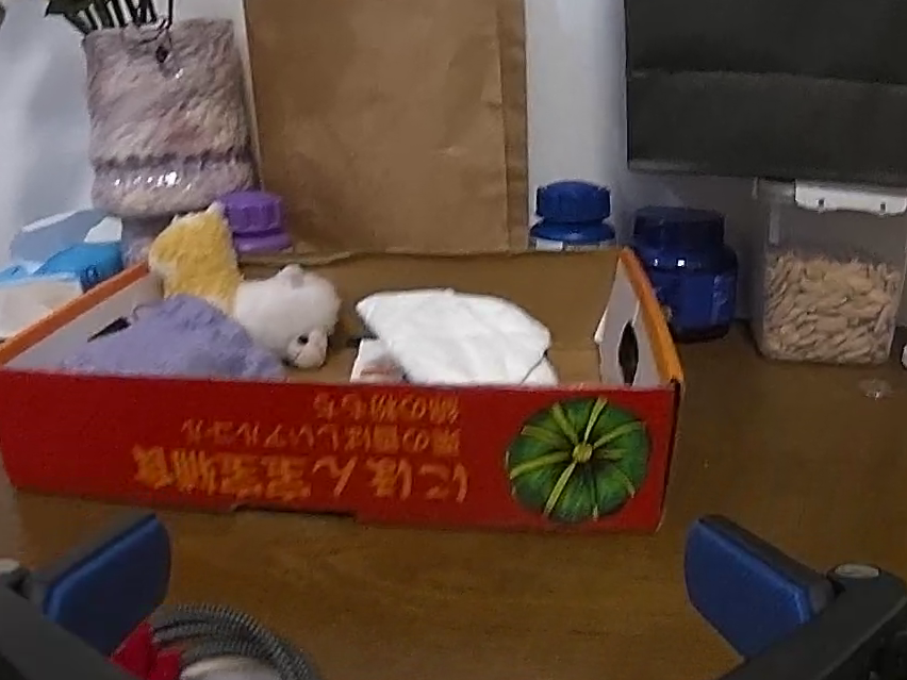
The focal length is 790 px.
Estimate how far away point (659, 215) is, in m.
0.531
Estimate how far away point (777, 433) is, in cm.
39.7
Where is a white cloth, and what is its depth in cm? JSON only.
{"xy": [442, 336], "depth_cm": 36.1}
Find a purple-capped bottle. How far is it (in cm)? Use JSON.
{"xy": [253, 212], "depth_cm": 54.5}
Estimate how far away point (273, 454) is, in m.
0.328
